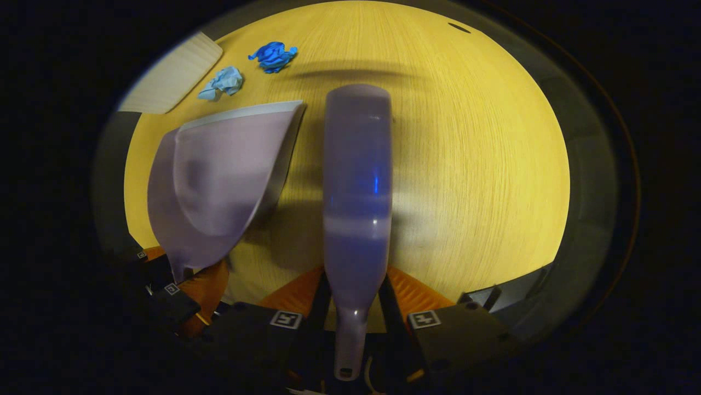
Q1. Estimate the true distance between the spot at [421, 95] and the spot at [475, 102].
A1. About 6.7 centimeters, straight-line.

Q2. Please tell me the depth of the spot at [475, 102] as seen from the camera.
A2. Close to 12.6 centimeters.

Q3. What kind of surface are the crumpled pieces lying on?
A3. They are on a yellowish wood-grain tabletop.

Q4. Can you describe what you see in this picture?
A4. A gripper holds a purple handled tool over a wooden surface, with a purple dustpan-like object to the left and two crumpled blue wads beyond it.

Q5. What's the range from the camera to the small broom near [357, 181]?
A5. It's roughly 9.0 centimeters from the lens.

Q6. Measure how far the spot at [383, 96] and the small broom near [357, 181] are from each other.
A6. Approximately 6.4 centimeters.

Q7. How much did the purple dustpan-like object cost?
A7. Can't tell from the photo.

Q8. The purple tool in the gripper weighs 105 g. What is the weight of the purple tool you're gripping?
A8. The purple tool weighs 105 g.

